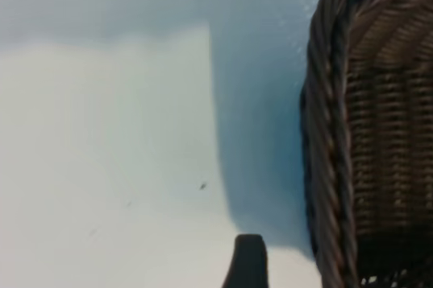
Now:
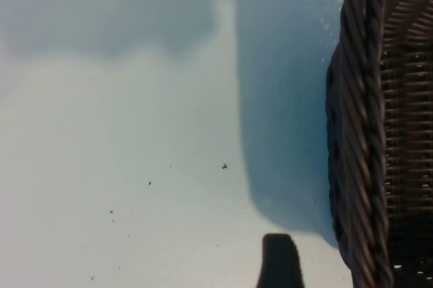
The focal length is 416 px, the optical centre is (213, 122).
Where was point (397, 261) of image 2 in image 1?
[371, 273]
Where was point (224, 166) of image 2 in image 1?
[203, 186]
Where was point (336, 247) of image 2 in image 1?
[313, 262]
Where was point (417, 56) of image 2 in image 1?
[387, 78]
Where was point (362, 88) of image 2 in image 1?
[328, 119]
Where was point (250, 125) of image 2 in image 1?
[228, 146]
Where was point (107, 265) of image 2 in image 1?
[89, 287]
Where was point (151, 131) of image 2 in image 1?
[131, 154]
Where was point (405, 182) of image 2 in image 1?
[378, 198]
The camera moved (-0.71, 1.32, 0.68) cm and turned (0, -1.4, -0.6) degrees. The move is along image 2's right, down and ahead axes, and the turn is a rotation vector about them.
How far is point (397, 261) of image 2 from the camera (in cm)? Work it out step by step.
Match in image 1: (371, 273)
Lens distortion: small
With the camera's turn undone = (371, 273) rotated by (0, 1.4, 0.6) degrees = (381, 276)
Disparity in x = 381 − 397 = -16 px
Pixels from centre = 381 − 213 = 168 px
Depth = (focal length × move right − pixels from centre × move ahead) / disparity = (416 × (-0.71) − 168 × 0.68) / (-16) = (-295.36 − 114.24) / (-16) = -409.6 / (-16) = 25.6 cm
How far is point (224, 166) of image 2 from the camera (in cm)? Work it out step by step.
Match in image 1: (203, 186)
Lens distortion: small
With the camera's turn undone = (203, 186) rotated by (0, 1.4, 0.6) degrees = (212, 186)
Disparity in y = 186 − 166 = 20 px
Pixels from centre = 186 − 122 = 64 px
Depth = (focal length × move down − pixels from centre × move ahead) / disparity = (416 × 1.32 − 64 × 0.68) / 20 = (549.12 − 43.52) / 20 = 505.6 / 20 = 25.3 cm
